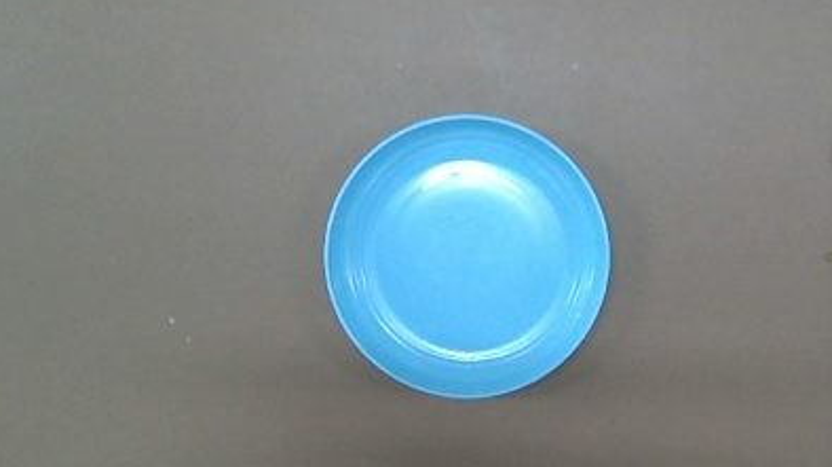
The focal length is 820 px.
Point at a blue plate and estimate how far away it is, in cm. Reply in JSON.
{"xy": [467, 244], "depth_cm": 58.6}
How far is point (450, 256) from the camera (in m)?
0.586
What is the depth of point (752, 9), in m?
0.591
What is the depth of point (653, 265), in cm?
59.8
